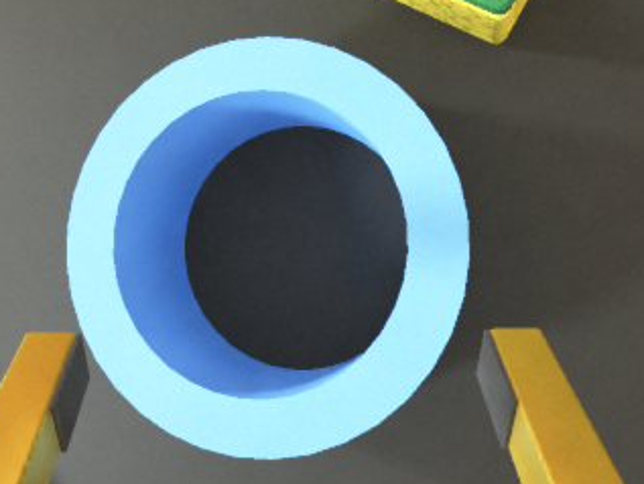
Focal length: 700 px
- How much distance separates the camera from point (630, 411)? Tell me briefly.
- I'd estimate 0.199 m.
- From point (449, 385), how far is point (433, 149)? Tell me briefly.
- Around 0.078 m, point to point.
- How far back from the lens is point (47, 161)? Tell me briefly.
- 0.237 m or so.
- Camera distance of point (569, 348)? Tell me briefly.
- 0.202 m.
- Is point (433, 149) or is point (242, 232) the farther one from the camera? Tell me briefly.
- That would be point (242, 232).
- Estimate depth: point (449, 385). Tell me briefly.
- It's 0.208 m away.
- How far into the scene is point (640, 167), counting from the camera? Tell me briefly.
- 0.199 m or so.
